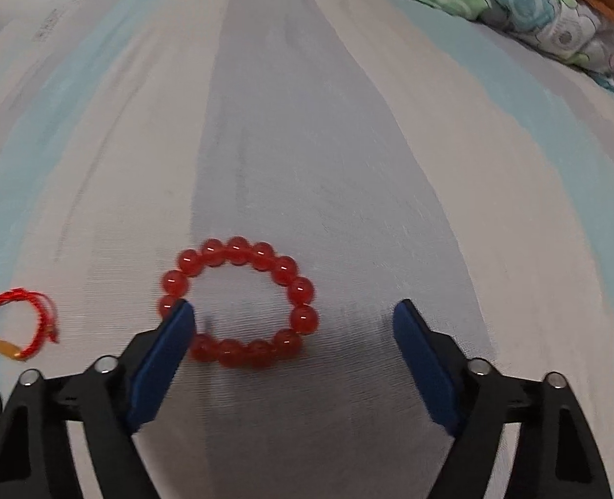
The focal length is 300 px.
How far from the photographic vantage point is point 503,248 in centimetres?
16.4

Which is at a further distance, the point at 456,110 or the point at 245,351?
the point at 456,110

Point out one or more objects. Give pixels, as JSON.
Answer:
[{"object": "red bead bracelet", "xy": [240, 304]}]

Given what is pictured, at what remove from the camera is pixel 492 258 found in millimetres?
161

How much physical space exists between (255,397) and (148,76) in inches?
12.48

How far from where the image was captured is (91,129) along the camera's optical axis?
0.21m

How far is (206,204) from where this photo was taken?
0.563 feet

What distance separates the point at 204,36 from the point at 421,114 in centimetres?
28.5

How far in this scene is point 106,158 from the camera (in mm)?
191

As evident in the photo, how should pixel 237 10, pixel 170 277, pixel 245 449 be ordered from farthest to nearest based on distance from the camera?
1. pixel 237 10
2. pixel 170 277
3. pixel 245 449

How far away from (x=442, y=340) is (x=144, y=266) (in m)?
0.15

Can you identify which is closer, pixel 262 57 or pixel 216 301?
pixel 216 301

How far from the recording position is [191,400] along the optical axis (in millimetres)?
122

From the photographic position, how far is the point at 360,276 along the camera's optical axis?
155 mm

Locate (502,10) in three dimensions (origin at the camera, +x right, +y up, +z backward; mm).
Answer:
(388, 447, -344)

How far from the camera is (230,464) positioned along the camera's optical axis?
4.31 inches

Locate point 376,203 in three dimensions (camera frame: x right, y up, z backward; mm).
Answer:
(42, 27, -176)
